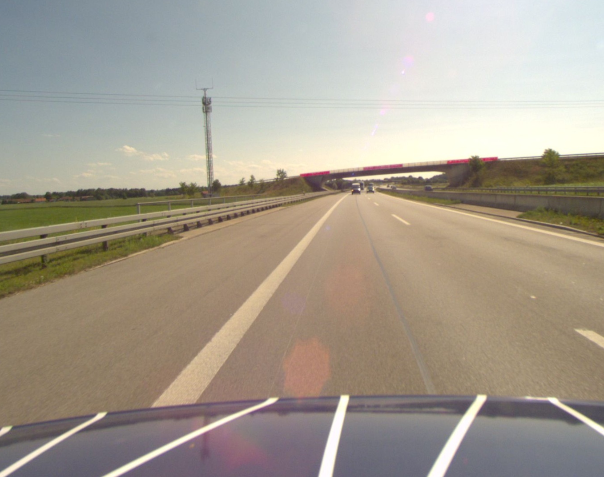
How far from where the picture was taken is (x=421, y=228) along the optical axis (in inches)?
582

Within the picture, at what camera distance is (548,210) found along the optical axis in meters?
15.6

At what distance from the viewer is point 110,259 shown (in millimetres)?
10021

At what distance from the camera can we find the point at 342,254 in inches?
395

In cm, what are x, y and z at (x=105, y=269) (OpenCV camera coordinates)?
(-418, 61, 943)

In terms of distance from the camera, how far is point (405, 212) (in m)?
23.6

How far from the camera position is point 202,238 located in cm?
1456

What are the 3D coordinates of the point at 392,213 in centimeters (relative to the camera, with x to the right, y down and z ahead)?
(525, -142, 2270)

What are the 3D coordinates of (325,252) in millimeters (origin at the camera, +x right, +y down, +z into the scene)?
(676, 344, 10398)

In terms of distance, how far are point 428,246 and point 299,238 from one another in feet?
14.9

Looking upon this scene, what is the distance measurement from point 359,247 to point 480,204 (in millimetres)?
16688

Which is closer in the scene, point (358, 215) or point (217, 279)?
point (217, 279)

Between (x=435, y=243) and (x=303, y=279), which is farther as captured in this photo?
(x=435, y=243)

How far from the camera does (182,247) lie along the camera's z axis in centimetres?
1254

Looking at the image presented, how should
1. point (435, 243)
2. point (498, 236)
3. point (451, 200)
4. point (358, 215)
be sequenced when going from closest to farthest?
point (435, 243) < point (498, 236) < point (358, 215) < point (451, 200)

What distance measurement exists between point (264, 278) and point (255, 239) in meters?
6.13

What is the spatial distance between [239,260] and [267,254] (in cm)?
86

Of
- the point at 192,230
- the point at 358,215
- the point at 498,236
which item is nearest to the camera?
the point at 498,236

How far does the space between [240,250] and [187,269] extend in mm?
2457

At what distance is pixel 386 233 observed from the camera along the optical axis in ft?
45.1

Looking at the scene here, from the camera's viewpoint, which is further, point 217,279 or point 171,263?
point 171,263

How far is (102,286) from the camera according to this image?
786 centimetres

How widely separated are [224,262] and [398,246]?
4.56 meters
